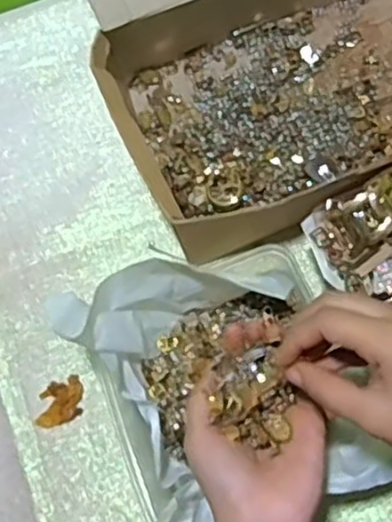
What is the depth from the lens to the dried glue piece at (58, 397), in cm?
55.0
